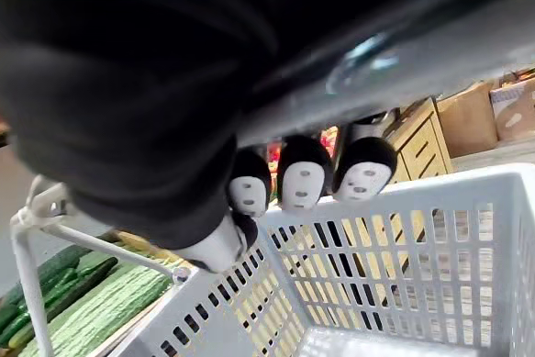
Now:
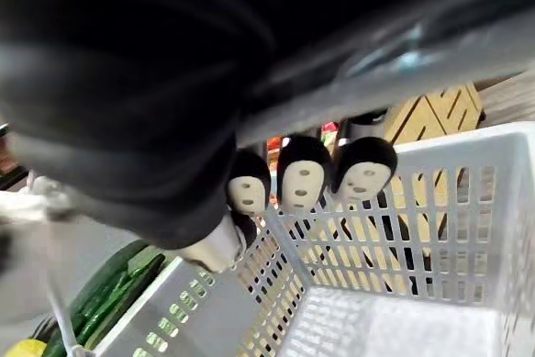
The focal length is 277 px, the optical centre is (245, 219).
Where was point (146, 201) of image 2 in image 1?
on the gripper
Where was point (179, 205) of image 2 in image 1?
on the gripper
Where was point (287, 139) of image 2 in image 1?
on the gripper
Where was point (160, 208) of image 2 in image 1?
on the gripper
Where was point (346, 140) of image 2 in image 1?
on the gripper
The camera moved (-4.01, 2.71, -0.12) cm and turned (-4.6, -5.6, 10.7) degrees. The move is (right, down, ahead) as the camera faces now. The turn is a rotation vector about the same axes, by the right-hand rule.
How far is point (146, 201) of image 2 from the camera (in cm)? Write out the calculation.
Same point in image 1: it moves with the camera, so can't triangulate
Depth by eye: about 6.4 cm
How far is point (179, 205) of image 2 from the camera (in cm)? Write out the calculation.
Same point in image 1: it moves with the camera, so can't triangulate
Depth by eye: about 6.8 cm
